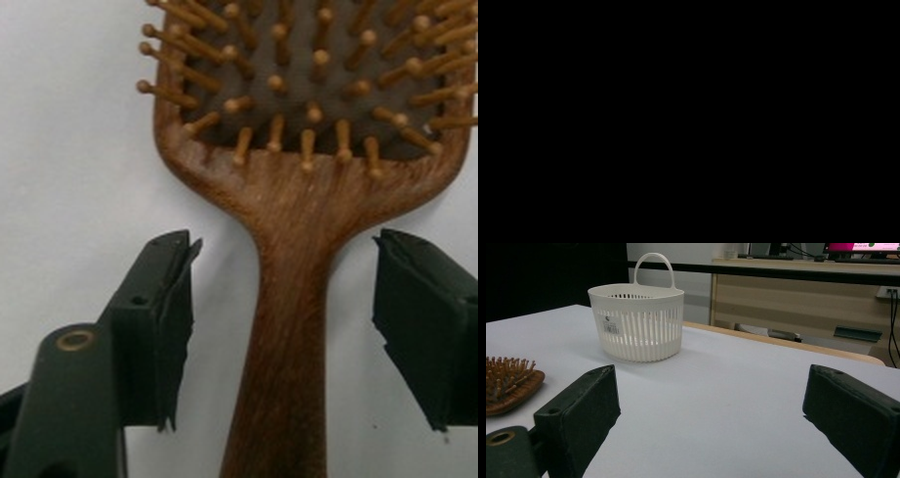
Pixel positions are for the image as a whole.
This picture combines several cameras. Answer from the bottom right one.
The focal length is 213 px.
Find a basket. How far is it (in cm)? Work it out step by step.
Pixel: (638, 322)
Edge pixels: (595, 321), (683, 299)
Span in pixels = √((683 − 595)² + (321 − 299)²) = 91 px
True span ≈ 14.1 cm
Distance from the camera = focal length × true span / span in pixels = 213 × 14.1 / 91 = 33.0 cm
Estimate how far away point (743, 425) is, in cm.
21.9
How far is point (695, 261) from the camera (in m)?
1.44
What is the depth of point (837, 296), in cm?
117.6
